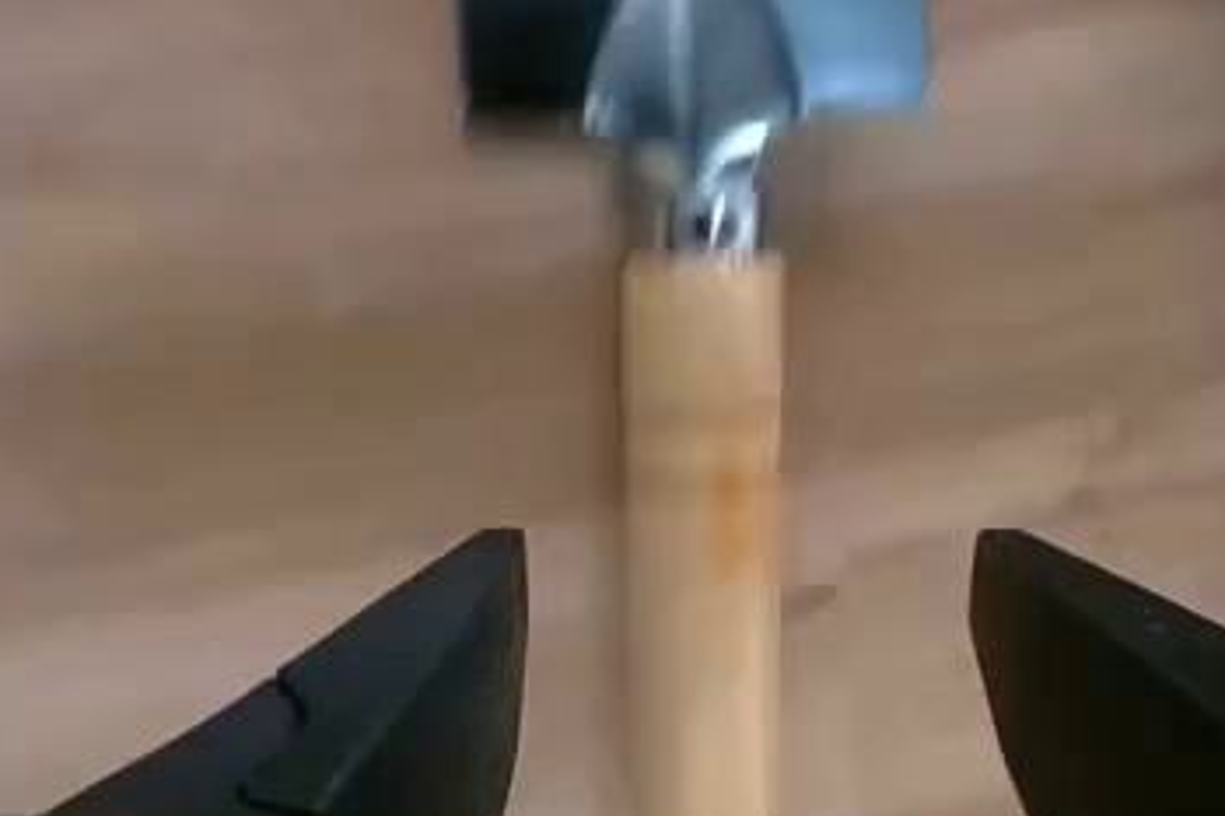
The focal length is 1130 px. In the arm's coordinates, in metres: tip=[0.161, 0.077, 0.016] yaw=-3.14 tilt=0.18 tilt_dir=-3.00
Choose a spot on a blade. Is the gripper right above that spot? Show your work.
Blade: pixel (691, 89)
Spot straight below the gripper: (732, 496)
Error right in the image ≈ -0.004 m
Error up in the image ≈ 0.042 m
Image right, in the arm's axes = (cos(yaw), sin(yaw)) = (cos(-3.14), sin(-3.14)) = (-1.000, -0.002)
Image up, in the arm's axes = (-sin(yaw), cos(yaw)) = (0.002, -1.000)
Move = error right × image right + error up × image up = -0.004 × (-1.000, -0.002) + 0.042 × (0.002, -1.000) = (0.004, -0.042) m
New position = tip + move = (0.161, 0.077) + (0.004, -0.042) = (0.165, 0.035) m
Distance to move = √(0.004² + (-0.042)²) = 0.042 m
Lined up (within 0.02 m)? 0.042 ≥ 0.02, so no
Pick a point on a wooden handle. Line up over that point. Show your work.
Wooden handle: pixel (698, 302)
Spot straight below the gripper: (732, 496)
Error right in the image ≈ -0.003 m
Error up in the image ≈ 0.021 m
Image right, in the arm's axes = (cos(yaw), sin(yaw)) = (cos(-3.14), sin(-3.14)) = (-1.000, -0.002)
Image up, in the arm's axes = (-sin(yaw), cos(yaw)) = (0.002, -1.000)
Move = error right × image right + error up × image up = -0.003 × (-1.000, -0.002) + 0.021 × (0.002, -1.000) = (0.003, -0.021) m
New position = tip + move = (0.161, 0.077) + (0.003, -0.021) = (0.164, 0.056) m
Distance to move = √(0.003² + (-0.021)²) = 0.021 m
Lined up before the move (within 0.02 m)? 0.021 ≥ 0.02, so no
